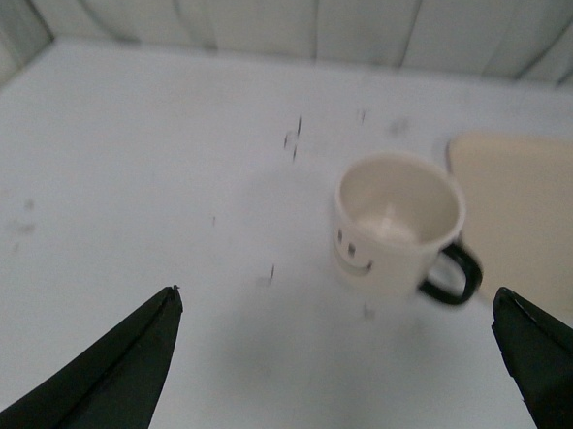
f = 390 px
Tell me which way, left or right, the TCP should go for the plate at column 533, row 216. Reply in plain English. From what I can see, right.
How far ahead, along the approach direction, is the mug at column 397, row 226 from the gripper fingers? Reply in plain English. The mug at column 397, row 226: 22.7 centimetres.
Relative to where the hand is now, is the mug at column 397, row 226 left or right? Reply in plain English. The answer is right.
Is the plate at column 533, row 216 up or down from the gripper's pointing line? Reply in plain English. It's down in the gripper's frame.
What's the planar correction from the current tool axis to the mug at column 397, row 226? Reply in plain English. It's 8.8 centimetres to the right and 13.2 centimetres down in the gripper's frame.
